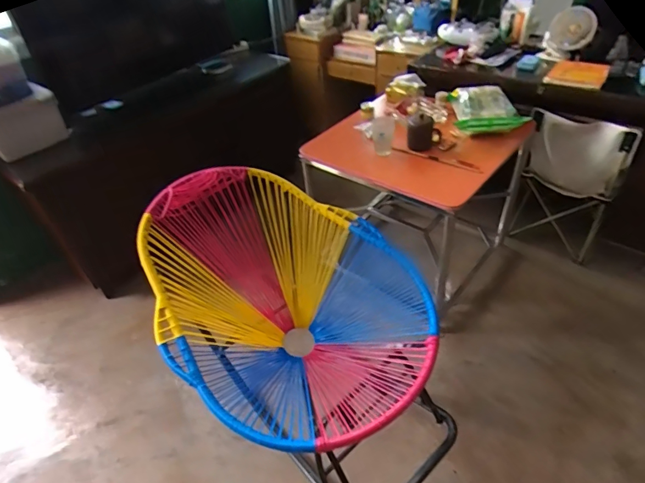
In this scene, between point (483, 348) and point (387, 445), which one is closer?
point (387, 445)

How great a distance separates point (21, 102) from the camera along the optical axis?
165.3 cm

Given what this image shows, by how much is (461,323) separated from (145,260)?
117.8 centimetres

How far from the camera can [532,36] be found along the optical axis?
1874mm

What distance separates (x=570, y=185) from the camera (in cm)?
170.3

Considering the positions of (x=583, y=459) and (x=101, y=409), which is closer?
(x=583, y=459)

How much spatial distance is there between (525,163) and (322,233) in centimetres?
94.0

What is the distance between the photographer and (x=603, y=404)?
1386 mm

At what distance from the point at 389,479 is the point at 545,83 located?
1483 mm

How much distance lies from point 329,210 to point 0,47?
1.686m

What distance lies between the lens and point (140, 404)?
5.143 feet

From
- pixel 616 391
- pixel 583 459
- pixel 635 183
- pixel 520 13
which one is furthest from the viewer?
pixel 520 13

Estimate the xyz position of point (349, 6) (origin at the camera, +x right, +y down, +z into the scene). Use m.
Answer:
(0.148, -1.306, 2.324)

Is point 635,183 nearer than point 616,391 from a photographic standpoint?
No

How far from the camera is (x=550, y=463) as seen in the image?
1274mm

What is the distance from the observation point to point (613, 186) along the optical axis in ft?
5.262

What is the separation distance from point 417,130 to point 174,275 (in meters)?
0.936

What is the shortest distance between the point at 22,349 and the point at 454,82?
7.078ft

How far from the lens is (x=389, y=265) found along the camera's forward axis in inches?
52.38

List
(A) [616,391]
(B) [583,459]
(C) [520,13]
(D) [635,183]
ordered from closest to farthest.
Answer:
(B) [583,459], (A) [616,391], (D) [635,183], (C) [520,13]

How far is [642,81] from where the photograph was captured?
1.432m

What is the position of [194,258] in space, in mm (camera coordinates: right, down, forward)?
(-432, 58, 1409)

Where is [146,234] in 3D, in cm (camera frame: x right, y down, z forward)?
(-54.0, -2.3, 128.8)
